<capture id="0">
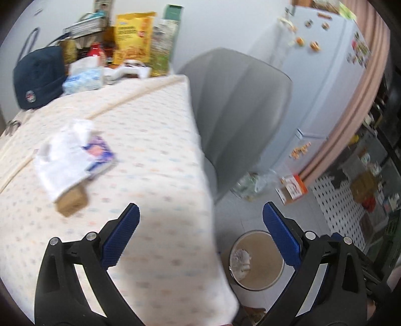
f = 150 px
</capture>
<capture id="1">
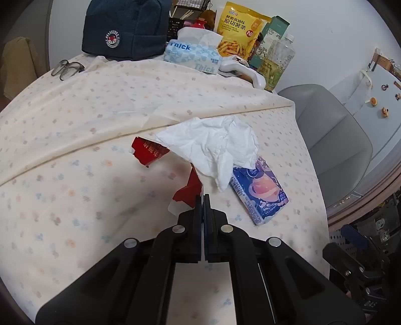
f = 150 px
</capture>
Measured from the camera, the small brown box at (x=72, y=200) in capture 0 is 0.14 m away.
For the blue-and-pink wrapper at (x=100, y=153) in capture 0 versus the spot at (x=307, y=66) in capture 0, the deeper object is the spot at (x=307, y=66) in capture 0.
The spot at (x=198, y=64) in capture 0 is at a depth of 0.55 m.
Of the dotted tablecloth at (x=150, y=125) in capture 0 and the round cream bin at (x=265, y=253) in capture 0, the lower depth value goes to the dotted tablecloth.
